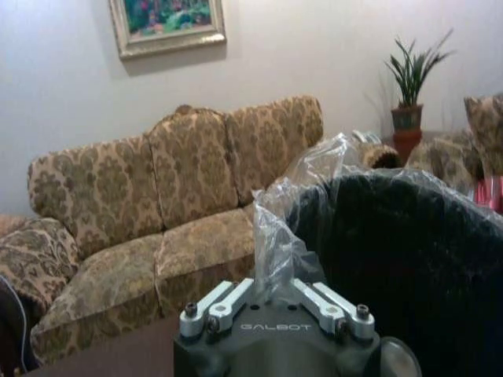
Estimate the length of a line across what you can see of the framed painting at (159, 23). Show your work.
Physical size ~ 78.2 cm
Endpoints: (115, 29), (222, 16)
Size in the image = sqrt((222 - 115)**2 + (29 - 16)**2) = 108 px
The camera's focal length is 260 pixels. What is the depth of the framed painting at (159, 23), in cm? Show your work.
Distance = focal length * physical size / size in the image = 260 * 78.2 / 108 = 188.3 cm
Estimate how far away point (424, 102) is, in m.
2.616
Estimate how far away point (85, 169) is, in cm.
164.0
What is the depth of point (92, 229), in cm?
163.2
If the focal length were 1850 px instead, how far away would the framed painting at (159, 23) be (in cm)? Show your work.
Distance = focal length * physical size / size in the image = 1850 * 78.2 / 108 = 1339.5 cm
